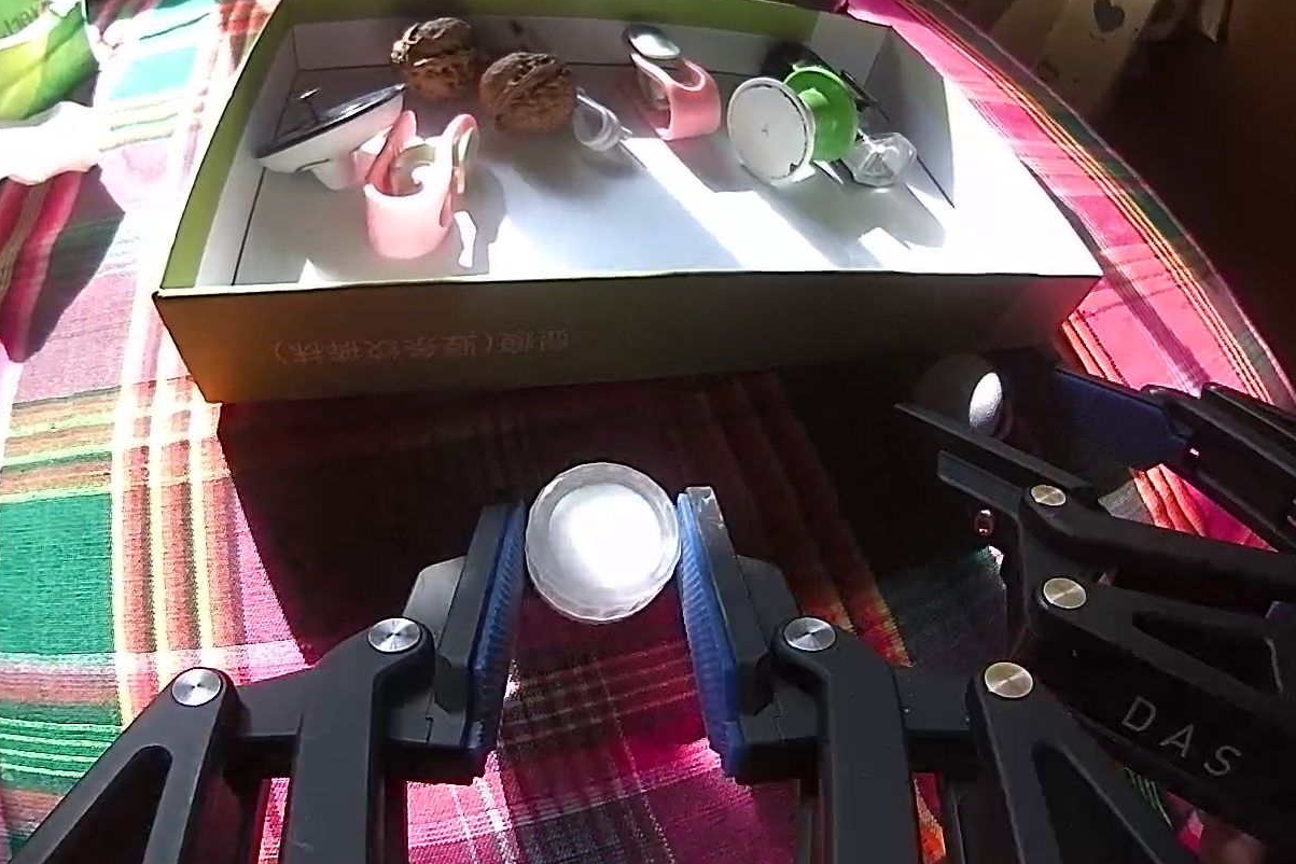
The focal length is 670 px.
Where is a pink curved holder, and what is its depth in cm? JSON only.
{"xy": [416, 195], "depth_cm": 15.1}
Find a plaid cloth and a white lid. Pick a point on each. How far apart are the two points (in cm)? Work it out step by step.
Plaid cloth: at (60, 577), depth ≈ 9.9 cm
White lid: at (601, 556), depth ≈ 10.9 cm
Offset in the image plane ≈ 11.4 cm
Depth offset = 10.9 − 9.9 = 1.0 cm
Total distance = √(offset in the image plane² + depth offset²) = √(11.4² + 1.0²) = 11.4 cm
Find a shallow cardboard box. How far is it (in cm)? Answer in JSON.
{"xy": [599, 340], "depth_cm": 13.1}
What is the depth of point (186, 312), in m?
0.103
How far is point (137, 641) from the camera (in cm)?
9.6
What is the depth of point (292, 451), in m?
0.127
